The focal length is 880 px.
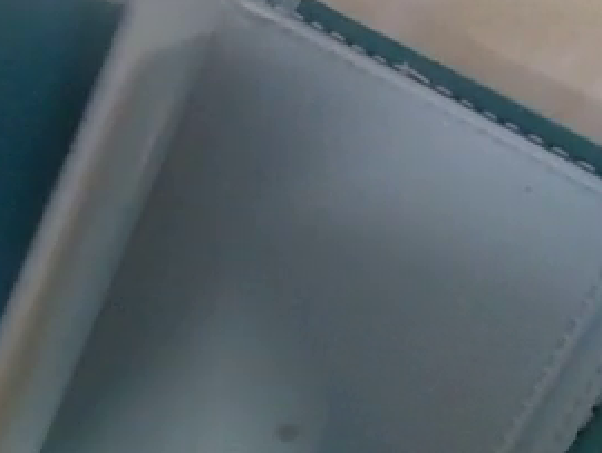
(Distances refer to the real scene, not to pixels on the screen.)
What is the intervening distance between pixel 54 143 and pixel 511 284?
0.056 metres

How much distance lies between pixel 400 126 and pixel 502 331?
2.7 centimetres

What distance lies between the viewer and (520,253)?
10.6cm

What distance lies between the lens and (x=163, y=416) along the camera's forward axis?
0.370 feet

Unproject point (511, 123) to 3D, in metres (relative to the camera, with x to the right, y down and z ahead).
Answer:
(0.025, -0.012, 0.105)

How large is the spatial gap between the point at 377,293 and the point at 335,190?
14 mm

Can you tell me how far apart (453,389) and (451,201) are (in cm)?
2.3

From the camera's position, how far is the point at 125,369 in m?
0.113

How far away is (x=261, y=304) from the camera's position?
11.0 cm

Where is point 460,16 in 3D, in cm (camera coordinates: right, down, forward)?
(1.9, -2.6, 10.8)

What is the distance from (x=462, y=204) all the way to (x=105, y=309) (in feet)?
0.154

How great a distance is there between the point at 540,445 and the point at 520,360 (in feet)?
0.033

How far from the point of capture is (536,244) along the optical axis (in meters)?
0.105

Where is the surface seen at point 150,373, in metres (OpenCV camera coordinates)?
(-0.019, 0.019, 0.113)

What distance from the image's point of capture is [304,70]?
10.7cm

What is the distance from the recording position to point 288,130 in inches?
4.26

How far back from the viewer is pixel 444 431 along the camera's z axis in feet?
0.353

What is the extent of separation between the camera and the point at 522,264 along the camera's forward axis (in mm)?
105
